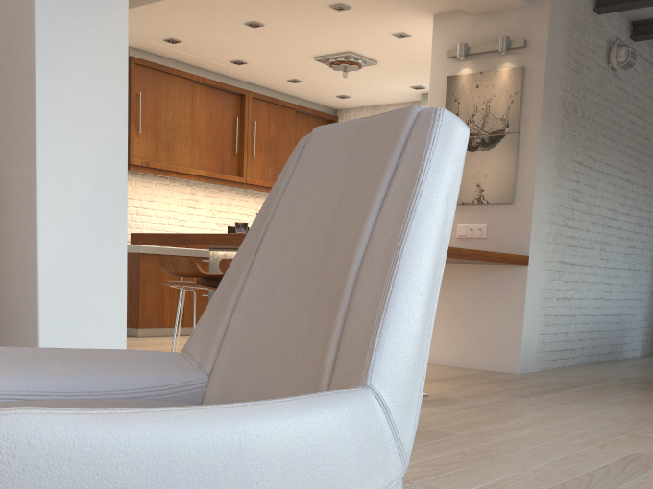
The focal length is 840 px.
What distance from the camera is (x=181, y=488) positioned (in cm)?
93

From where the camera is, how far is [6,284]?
3522 millimetres

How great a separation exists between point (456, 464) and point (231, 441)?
228 centimetres

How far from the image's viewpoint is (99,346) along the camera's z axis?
3607mm

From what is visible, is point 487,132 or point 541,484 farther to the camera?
point 487,132

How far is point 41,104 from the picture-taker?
135 inches

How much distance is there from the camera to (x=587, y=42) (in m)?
7.25

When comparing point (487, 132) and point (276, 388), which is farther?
point (487, 132)

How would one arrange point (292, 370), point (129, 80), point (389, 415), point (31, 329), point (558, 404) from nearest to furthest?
point (389, 415) → point (292, 370) → point (31, 329) → point (558, 404) → point (129, 80)

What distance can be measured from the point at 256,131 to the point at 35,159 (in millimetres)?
6775

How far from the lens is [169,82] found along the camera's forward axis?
9.07m

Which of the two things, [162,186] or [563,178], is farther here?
[162,186]

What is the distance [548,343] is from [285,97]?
4.93m

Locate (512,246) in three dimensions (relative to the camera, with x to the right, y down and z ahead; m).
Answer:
(1.45, 0.03, 6.68)

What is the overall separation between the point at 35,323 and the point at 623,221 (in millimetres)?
6284

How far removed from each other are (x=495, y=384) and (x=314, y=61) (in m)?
4.38

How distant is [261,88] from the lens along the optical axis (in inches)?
401

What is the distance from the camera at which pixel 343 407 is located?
1195 millimetres

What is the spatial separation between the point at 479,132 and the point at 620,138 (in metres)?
1.83

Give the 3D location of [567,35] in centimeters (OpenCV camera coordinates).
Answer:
(185, -156, 692)

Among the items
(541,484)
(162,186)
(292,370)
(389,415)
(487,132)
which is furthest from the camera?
(162,186)

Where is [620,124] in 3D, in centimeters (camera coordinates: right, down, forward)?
(266, -105, 797)

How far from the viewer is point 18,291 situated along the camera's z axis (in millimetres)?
3466
